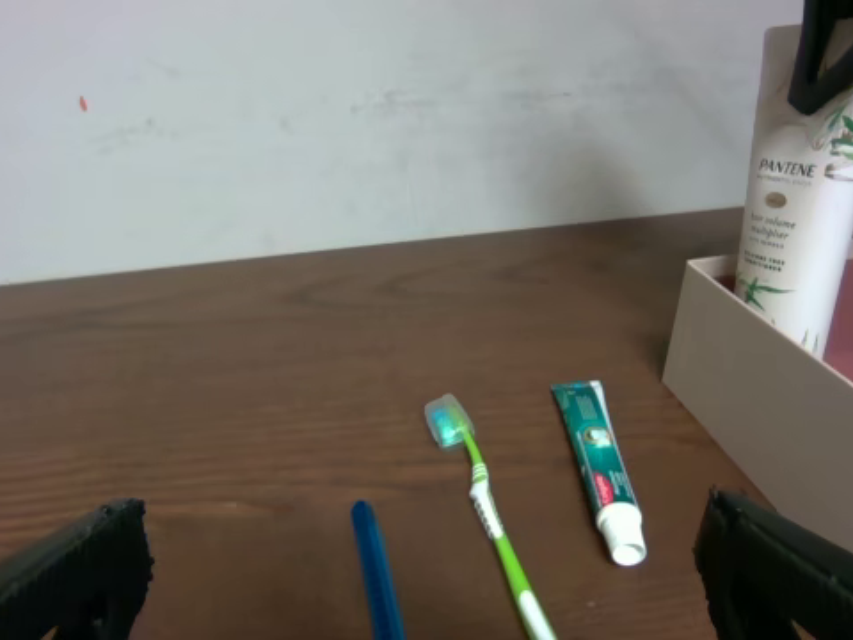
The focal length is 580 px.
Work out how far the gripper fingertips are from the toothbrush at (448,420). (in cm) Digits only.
27.0
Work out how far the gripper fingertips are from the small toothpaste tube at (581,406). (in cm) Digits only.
28.2
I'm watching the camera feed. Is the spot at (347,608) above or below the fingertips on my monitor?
below
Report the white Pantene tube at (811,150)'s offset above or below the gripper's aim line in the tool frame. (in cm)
2.5 up
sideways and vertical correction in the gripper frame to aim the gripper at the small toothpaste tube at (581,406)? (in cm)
10.5 right; 13.2 down
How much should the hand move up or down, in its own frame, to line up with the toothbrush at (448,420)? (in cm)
14.3 down
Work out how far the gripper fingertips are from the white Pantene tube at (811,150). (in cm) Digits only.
29.0
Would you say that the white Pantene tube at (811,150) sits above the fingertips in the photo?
yes
